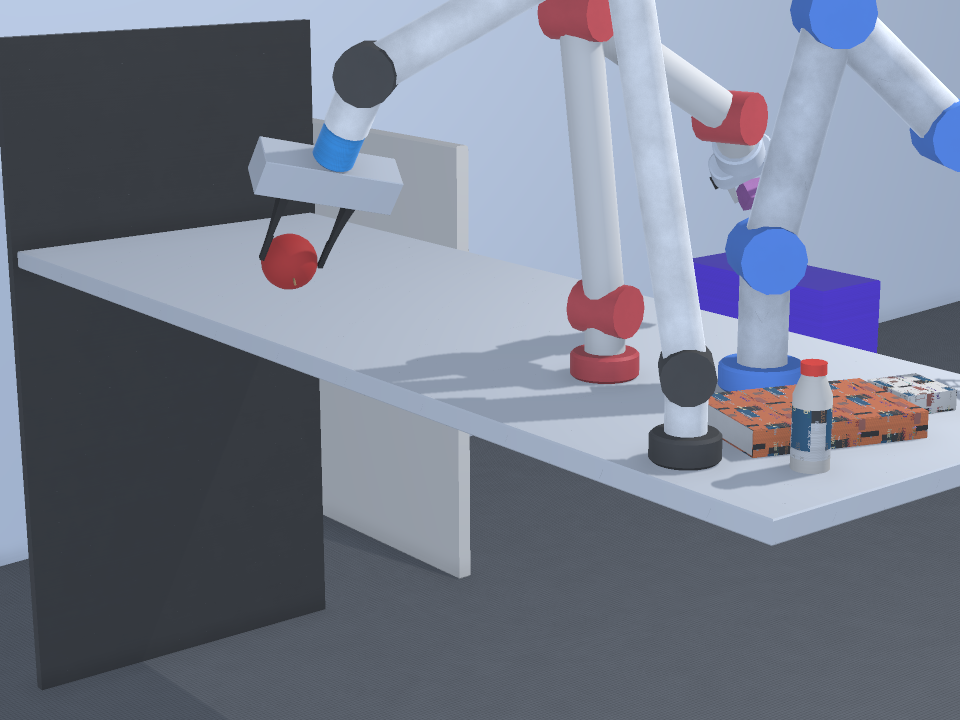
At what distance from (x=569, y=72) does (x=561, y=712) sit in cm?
151.0

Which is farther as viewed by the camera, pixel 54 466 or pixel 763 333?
pixel 54 466

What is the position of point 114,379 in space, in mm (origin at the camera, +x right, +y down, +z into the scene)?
(-693, 37, 3519)

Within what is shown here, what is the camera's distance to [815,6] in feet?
7.464

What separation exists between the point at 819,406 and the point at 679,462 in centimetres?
16.8

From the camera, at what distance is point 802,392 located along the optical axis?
6.806 feet

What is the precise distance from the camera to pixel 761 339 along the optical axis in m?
2.393

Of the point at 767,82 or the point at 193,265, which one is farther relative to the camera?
the point at 767,82

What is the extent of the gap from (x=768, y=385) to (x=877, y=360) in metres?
0.267

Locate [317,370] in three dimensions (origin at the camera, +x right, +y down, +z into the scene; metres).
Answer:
(-0.228, 0.015, 2.604)

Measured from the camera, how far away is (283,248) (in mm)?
2086

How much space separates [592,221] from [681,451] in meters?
0.429

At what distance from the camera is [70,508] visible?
3515mm

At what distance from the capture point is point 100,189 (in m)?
3.422

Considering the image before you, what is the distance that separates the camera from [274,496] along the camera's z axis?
3.803 meters

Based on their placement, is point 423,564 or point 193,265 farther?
point 423,564

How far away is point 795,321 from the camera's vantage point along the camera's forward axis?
5.167 meters

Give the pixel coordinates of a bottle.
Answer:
[811,419]

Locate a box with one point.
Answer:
[920,391]
